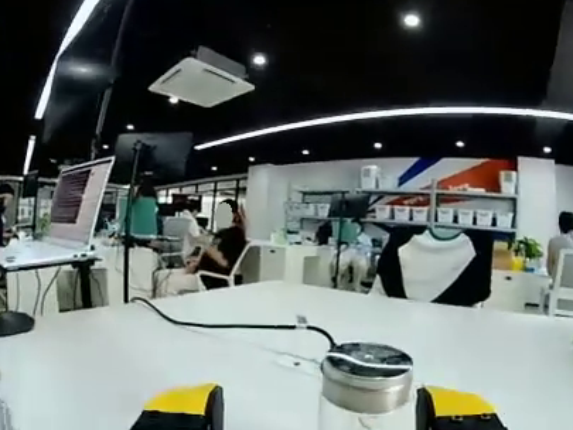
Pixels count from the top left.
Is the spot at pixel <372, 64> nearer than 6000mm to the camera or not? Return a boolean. true
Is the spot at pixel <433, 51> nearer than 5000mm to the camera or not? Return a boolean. true
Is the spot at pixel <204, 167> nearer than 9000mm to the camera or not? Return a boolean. true
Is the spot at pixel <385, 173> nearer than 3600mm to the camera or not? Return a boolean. false
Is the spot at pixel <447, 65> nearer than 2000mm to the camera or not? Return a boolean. false
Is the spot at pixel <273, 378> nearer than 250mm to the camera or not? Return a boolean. false
